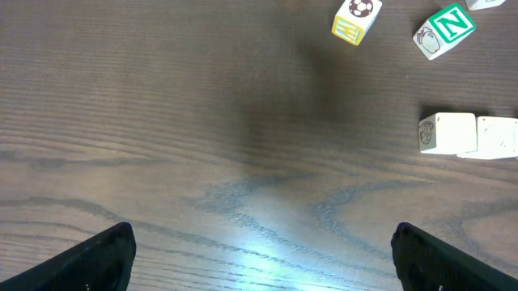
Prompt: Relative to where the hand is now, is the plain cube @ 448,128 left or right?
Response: The answer is right.

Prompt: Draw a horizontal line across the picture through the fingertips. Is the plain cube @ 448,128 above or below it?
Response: The plain cube @ 448,128 appears above the fingertips in the picture.

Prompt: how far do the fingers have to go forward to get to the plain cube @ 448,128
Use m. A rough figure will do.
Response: I'd say 0.12 metres.

